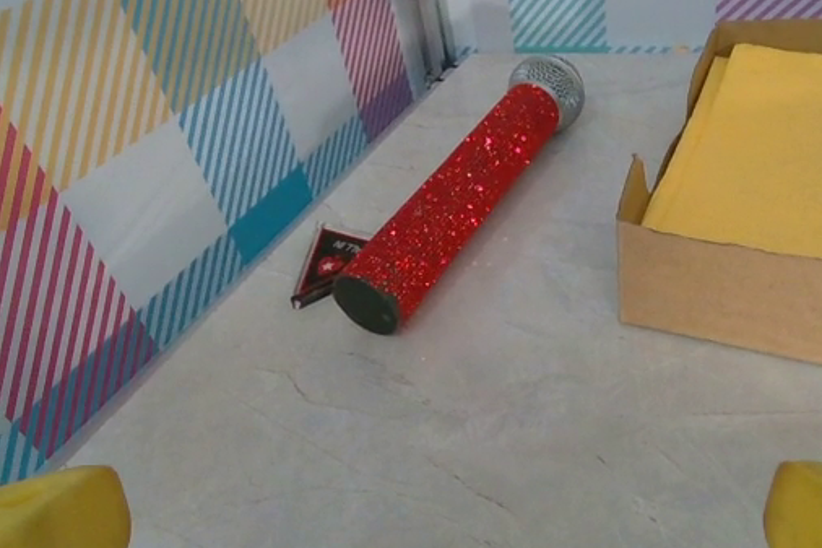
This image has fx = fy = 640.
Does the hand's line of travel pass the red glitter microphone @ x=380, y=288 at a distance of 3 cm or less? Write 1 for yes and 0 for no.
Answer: 0
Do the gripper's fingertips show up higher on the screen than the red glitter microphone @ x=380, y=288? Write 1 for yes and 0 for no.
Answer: 0
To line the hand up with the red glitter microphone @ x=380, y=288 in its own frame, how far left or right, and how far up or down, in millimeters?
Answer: 27 mm left, 66 mm down
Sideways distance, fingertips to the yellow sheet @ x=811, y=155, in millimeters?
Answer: 179 mm right
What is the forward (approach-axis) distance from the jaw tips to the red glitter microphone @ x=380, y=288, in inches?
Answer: About 7.3 in
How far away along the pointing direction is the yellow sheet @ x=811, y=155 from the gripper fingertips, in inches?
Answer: About 9.0 in
